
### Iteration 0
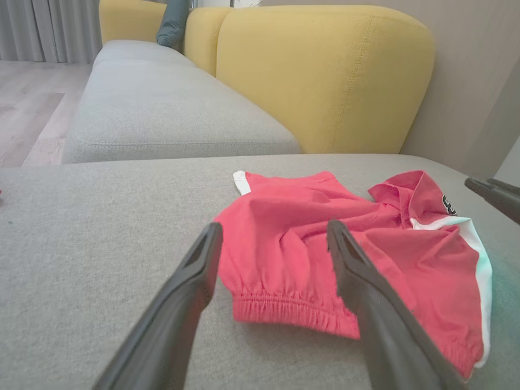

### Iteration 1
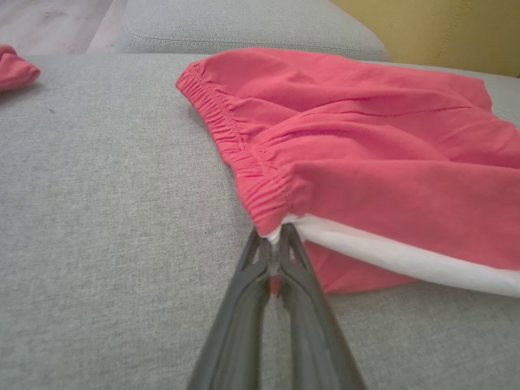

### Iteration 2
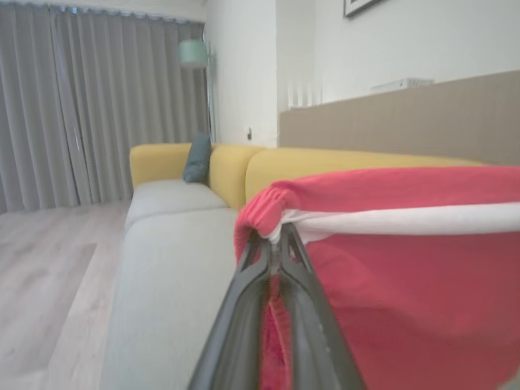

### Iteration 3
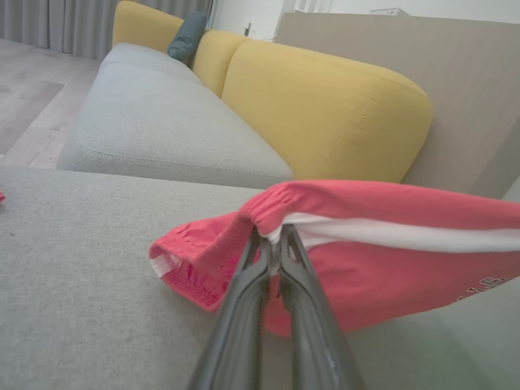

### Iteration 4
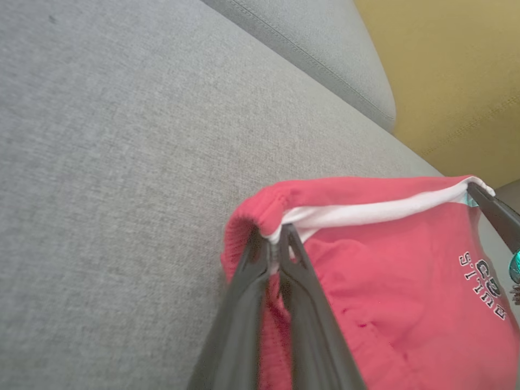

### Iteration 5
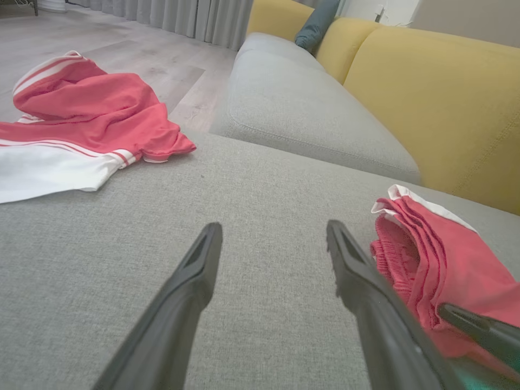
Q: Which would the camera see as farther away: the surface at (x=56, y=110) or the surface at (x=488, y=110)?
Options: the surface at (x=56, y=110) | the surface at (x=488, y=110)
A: the surface at (x=488, y=110)
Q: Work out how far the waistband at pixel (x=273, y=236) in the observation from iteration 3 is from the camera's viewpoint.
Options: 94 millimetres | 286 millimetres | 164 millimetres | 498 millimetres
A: 94 millimetres
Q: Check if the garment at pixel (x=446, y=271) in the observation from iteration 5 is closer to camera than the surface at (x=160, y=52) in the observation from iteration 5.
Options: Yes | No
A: Yes
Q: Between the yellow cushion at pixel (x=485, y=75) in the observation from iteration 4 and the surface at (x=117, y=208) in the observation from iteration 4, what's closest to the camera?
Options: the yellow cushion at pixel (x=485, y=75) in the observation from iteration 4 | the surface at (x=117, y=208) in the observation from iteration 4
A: the surface at (x=117, y=208) in the observation from iteration 4
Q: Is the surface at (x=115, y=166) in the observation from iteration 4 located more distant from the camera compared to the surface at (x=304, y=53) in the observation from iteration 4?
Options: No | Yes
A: No
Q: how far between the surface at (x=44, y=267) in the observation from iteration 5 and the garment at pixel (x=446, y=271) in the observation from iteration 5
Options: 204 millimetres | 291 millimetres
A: 291 millimetres
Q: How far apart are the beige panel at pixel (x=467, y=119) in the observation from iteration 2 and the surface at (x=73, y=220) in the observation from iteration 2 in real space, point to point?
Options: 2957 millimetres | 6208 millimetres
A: 2957 millimetres
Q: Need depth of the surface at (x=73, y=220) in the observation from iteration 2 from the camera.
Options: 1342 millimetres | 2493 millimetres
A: 2493 millimetres
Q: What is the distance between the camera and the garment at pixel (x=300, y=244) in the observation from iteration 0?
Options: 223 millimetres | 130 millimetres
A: 223 millimetres
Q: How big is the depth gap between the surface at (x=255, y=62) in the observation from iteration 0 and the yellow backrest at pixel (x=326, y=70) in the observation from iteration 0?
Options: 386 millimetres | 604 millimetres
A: 386 millimetres
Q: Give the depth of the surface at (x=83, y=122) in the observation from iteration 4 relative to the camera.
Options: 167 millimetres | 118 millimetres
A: 118 millimetres
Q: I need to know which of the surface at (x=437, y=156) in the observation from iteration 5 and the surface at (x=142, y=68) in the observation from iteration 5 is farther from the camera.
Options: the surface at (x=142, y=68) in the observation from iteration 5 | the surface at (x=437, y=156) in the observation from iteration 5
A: the surface at (x=142, y=68) in the observation from iteration 5
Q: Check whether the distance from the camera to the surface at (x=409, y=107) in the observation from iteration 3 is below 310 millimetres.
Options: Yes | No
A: No
